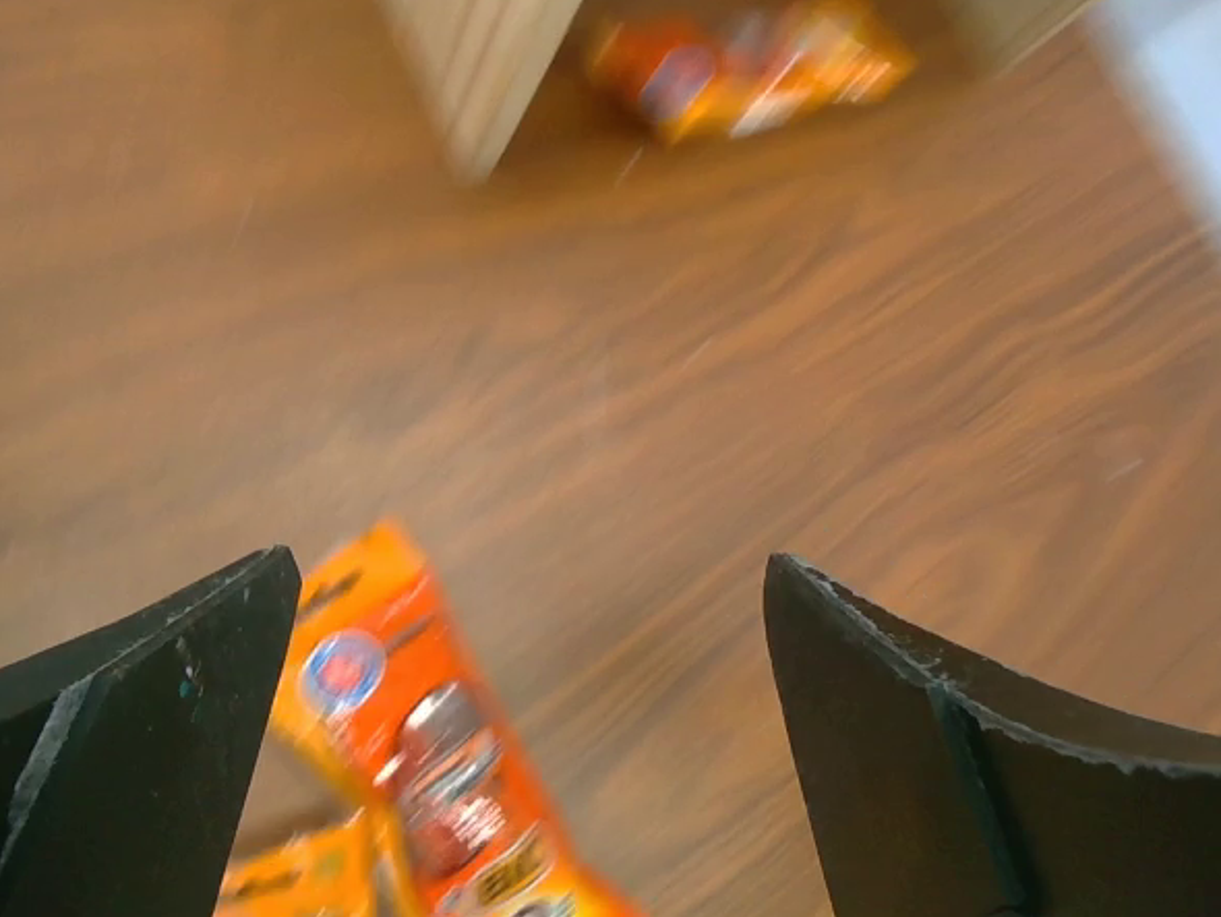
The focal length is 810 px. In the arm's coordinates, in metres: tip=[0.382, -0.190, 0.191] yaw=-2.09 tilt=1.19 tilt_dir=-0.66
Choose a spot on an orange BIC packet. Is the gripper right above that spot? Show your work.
Orange BIC packet: pixel (746, 79)
Spot straight below the gripper: (400, 637)
Error right in the picture ≈ 0.149 m
Error up in the picture ≈ 0.274 m
Picture right, in the arm's axes = (cos(yaw), sin(yaw)) = (cos(-2.09), sin(-2.09)) = (-0.496, -0.868)
Picture up, in the arm's axes = (-sin(yaw), cos(yaw)) = (0.868, -0.496)
Move = error right × picture right + error up × picture up = 0.149 × (-0.496, -0.868) + 0.274 × (0.868, -0.496) = (0.164, -0.265) m
Target = tip + move = (0.382, -0.190) + (0.164, -0.265) = (0.546, -0.455) m
Distance to move = √(0.164² + (-0.265)²) = 0.312 m
Lined up (within 0.02 m)? 0.312 ≥ 0.02, so no
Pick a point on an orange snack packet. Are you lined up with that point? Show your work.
Orange snack packet: pixel (313, 882)
Spot straight below the gripper: (400, 637)
Error right in the picture ≈ -0.020 m
Error up in the picture ≈ -0.077 m
Picture right, in the arm's axes = (cos(yaw), sin(yaw)) = (cos(-2.09), sin(-2.09)) = (-0.496, -0.868)
Picture up, in the arm's axes = (-sin(yaw), cos(yaw)) = (0.868, -0.496)
Move = error right × picture right + error up × picture up = -0.020 × (-0.496, -0.868) + (-0.077) × (0.868, -0.496) = (-0.057, 0.056) m
Target = tip + move = (0.382, -0.190) + (-0.057, 0.056) = (0.325, -0.134) m
Distance to move = √((-0.057)² + 0.056²) = 0.080 m
Lined up (within 0.02 m)? 0.080 ≥ 0.02, so no
